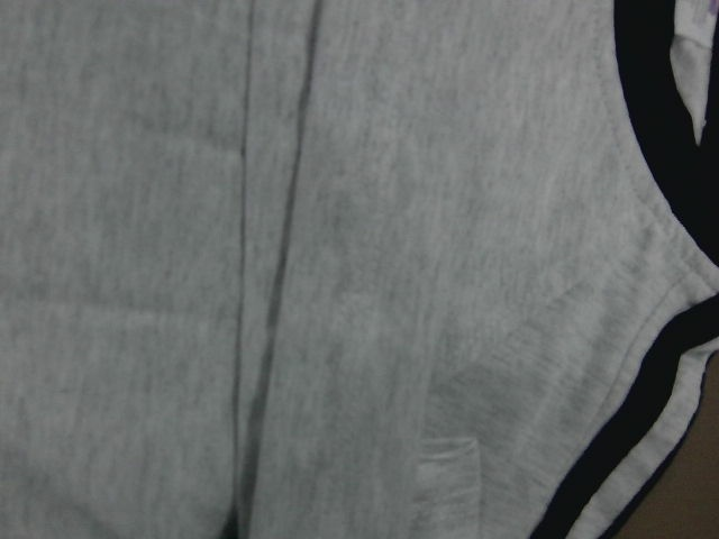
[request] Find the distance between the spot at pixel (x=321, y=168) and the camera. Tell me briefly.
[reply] Roughly 12.6 centimeters from the viewpoint.
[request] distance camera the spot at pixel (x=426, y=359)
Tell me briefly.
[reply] About 14.0 centimeters from the camera.
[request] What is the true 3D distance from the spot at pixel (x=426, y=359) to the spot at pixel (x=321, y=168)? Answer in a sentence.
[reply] I'd say 5.7 centimeters.
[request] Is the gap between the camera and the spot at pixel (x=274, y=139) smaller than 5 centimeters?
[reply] No.
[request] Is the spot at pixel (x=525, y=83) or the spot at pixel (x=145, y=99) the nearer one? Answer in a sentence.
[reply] The spot at pixel (x=145, y=99) is nearer the lens.
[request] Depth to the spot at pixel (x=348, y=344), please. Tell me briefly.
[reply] About 13.2 centimeters.
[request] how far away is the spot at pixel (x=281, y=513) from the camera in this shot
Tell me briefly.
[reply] 13.0 centimeters or so.
